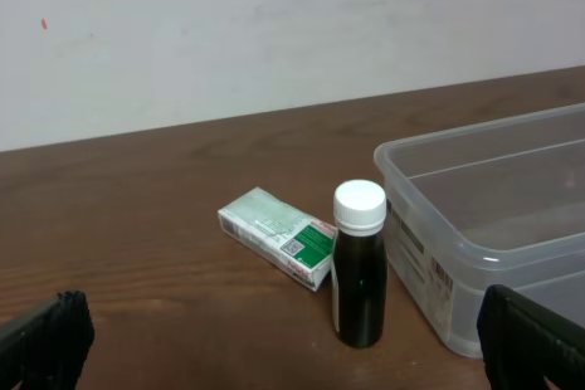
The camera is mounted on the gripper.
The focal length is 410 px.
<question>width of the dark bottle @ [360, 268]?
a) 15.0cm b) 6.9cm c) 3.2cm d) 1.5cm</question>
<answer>c</answer>
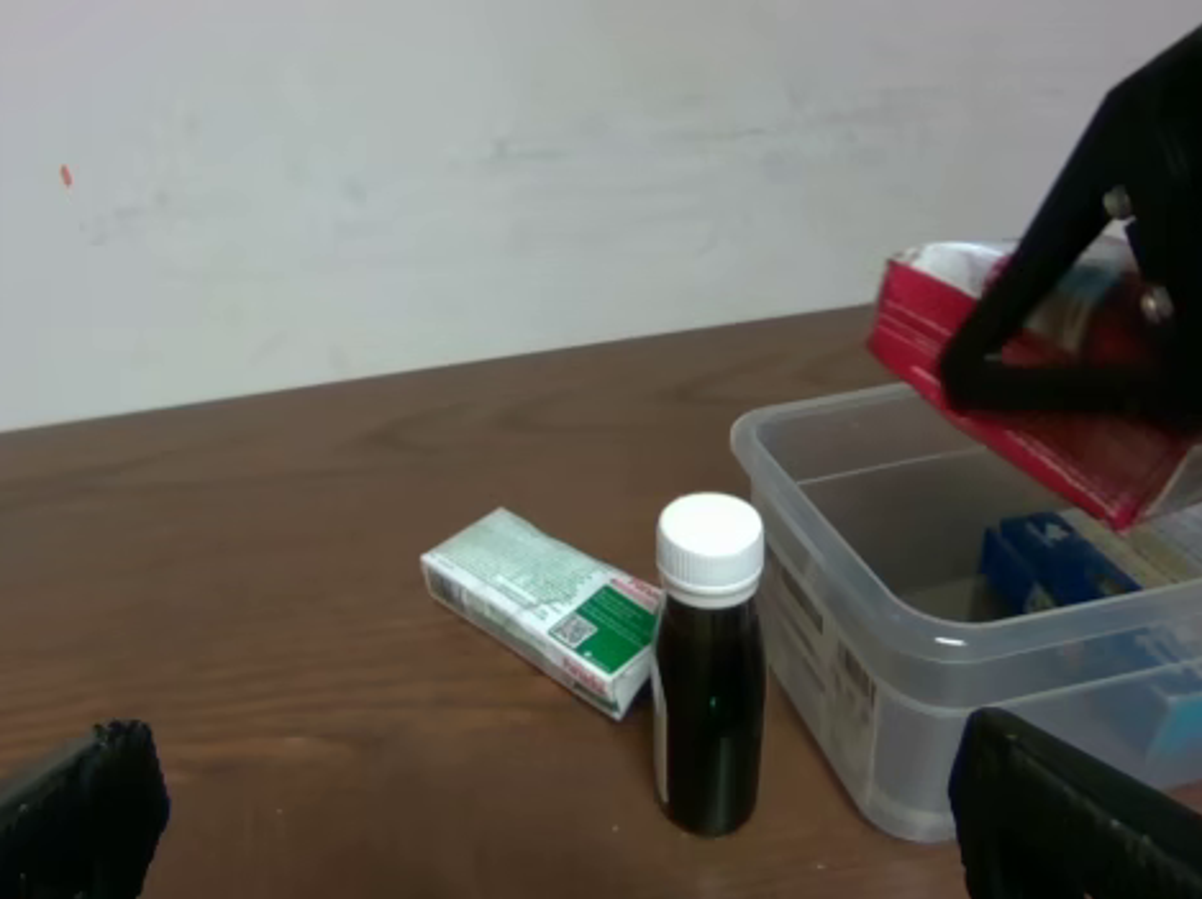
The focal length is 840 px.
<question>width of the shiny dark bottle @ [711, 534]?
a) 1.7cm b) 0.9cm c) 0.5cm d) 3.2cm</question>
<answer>d</answer>
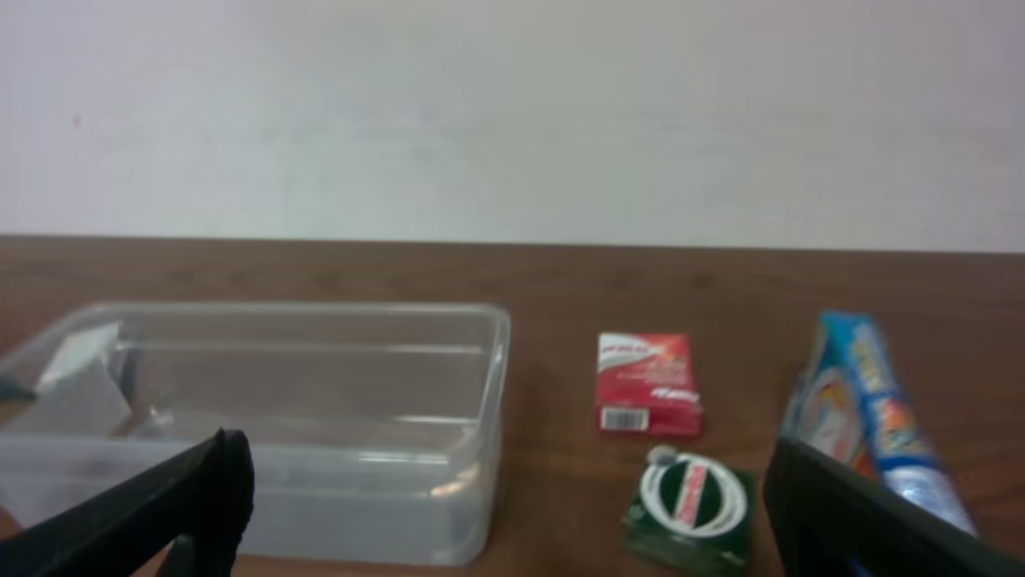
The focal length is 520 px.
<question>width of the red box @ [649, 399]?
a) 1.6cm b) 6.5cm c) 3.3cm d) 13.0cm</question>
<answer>b</answer>
